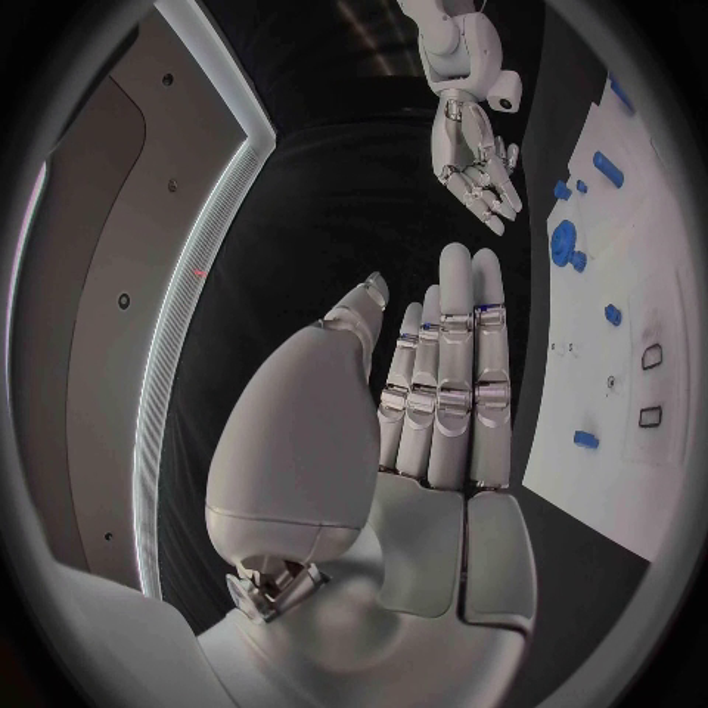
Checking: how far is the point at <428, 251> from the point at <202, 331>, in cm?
Best guess: 105.1 cm.
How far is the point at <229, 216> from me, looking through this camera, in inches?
Roughly 38.2 in from the viewpoint.
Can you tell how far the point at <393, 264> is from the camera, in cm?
It's roughly 61.3 cm from the lens.
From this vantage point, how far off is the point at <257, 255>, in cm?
The depth is 81.0 cm.
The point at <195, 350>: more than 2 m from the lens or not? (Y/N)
N
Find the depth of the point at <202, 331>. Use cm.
84.0 cm from the camera.
